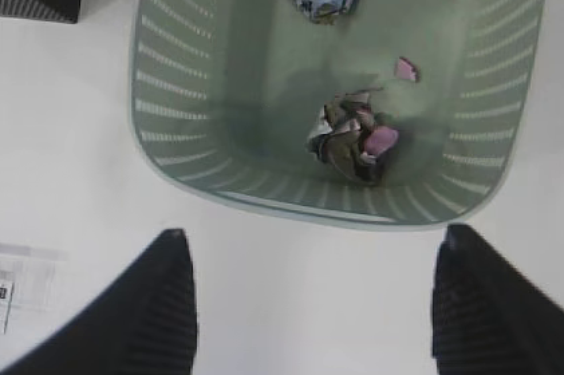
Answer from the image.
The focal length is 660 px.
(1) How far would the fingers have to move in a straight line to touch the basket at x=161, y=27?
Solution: Close to 184 millimeters.
